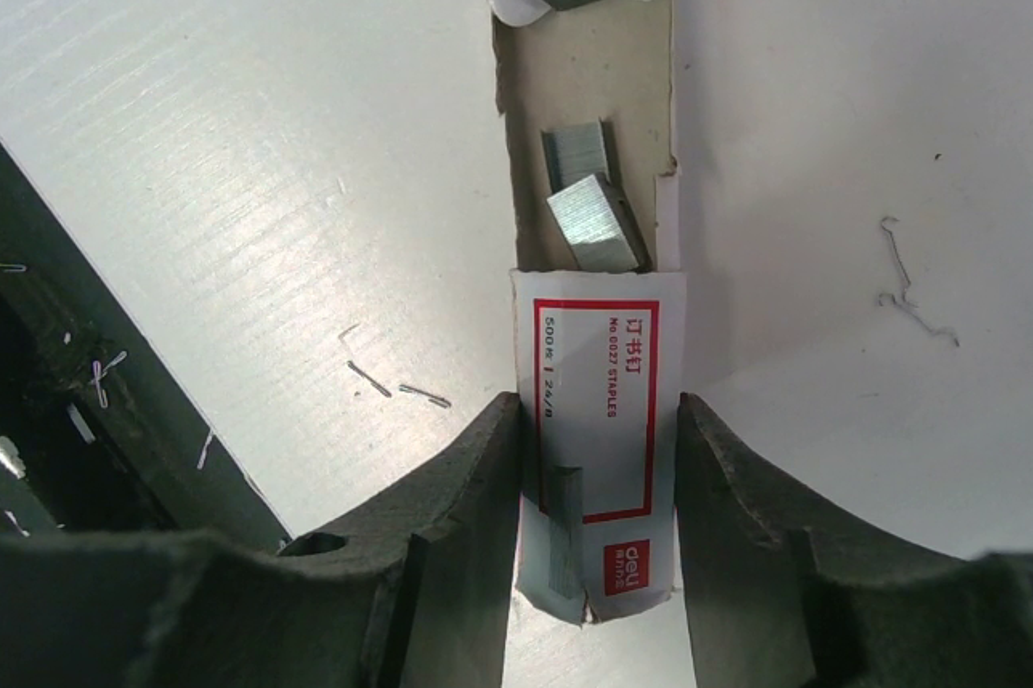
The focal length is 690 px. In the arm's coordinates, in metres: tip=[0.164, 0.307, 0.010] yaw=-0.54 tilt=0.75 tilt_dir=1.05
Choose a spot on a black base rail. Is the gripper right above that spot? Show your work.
Black base rail: at (18, 344)
Where the gripper would land: (599, 406)
Gap right in the image ≈ -0.136 m
Gap up in the image ≈ 0.012 m
Image right, in the arm's axes = (cos(yaw), sin(yaw)) = (cos(-0.54), sin(-0.54)) = (0.858, -0.514)
Image up, in the arm's axes = (-sin(yaw), cos(yaw)) = (0.514, 0.858)
Move = gap right * image right + gap up * image up = -0.136 * (0.858, -0.514) + 0.012 * (0.514, 0.858) = (-0.111, 0.080) m
Target = tip + move = (0.164, 0.307) + (-0.111, 0.080) = (0.053, 0.387) m
Length of the move = sqrt((-0.111)^2 + 0.080^2) = 0.137 m
Lined up (within 0.02 m)? 0.137 >= 0.02, so no
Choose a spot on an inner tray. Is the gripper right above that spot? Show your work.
Inner tray: at (579, 113)
Where the gripper would land: (599, 406)
Gap right in the image ≈ -0.005 m
Gap up in the image ≈ 0.062 m
Image right, in the arm's axes = (cos(yaw), sin(yaw)) = (cos(-0.54), sin(-0.54)) = (0.858, -0.514)
Image up, in the arm's axes = (-sin(yaw), cos(yaw)) = (0.514, 0.858)
Move = gap right * image right + gap up * image up = -0.005 * (0.858, -0.514) + 0.062 * (0.514, 0.858) = (0.028, 0.056) m
Target = tip + move = (0.164, 0.307) + (0.028, 0.056) = (0.192, 0.363) m
Length of the move = sqrt(0.028^2 + 0.056^2) = 0.063 m
Lined up (within 0.02 m)? 0.063 >= 0.02, so no
